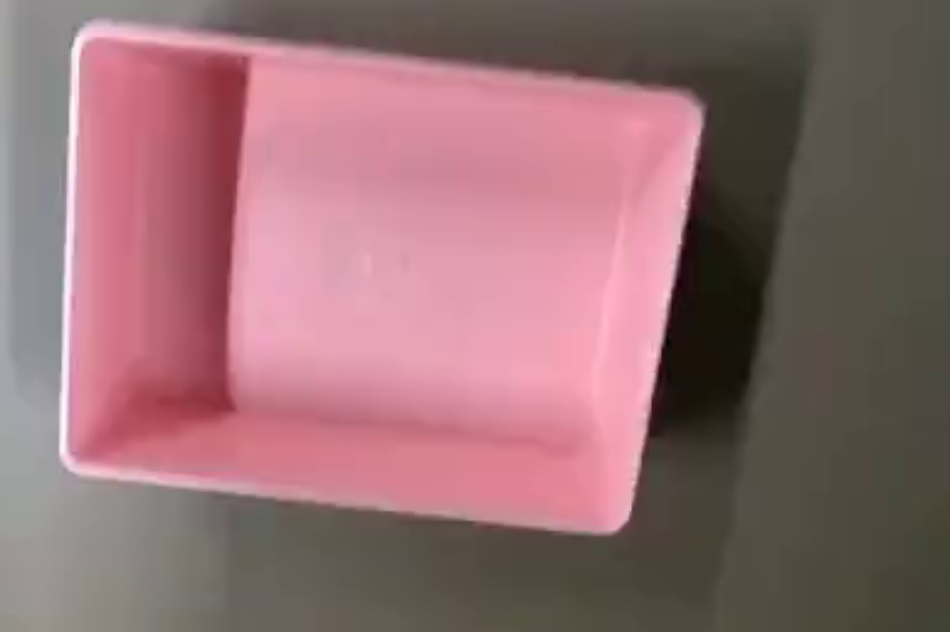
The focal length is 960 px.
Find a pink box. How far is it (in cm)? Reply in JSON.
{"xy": [371, 282], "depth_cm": 60.4}
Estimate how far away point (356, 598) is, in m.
0.66
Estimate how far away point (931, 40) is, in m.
0.56
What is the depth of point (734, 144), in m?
0.58
